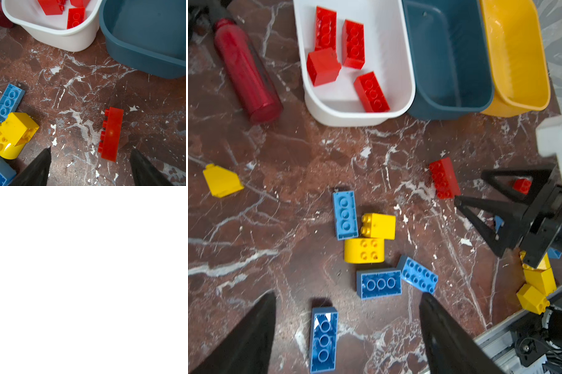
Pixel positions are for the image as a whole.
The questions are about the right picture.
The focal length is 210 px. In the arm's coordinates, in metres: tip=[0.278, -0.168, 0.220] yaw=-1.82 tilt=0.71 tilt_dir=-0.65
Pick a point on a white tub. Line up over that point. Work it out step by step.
White tub: at (360, 117)
Spot straight below the gripper: (296, 252)
Error right in the picture ≈ 0.068 m
Error up in the picture ≈ 0.163 m
Picture right, in the arm's axes = (cos(yaw), sin(yaw)) = (cos(-1.82), sin(-1.82)) = (-0.247, -0.969)
Picture up, in the arm's axes = (-sin(yaw), cos(yaw)) = (0.969, -0.247)
Move = error right × picture right + error up × picture up = 0.068 × (-0.247, -0.969) + 0.163 × (0.969, -0.247) = (0.141, -0.106) m
New position = tip + move = (0.278, -0.168) + (0.141, -0.106) = (0.419, -0.274) m
Distance to move = √(0.141² + (-0.106)²) = 0.176 m
Lined up before moving (within 0.02 m)? 0.176 ≥ 0.02, so no
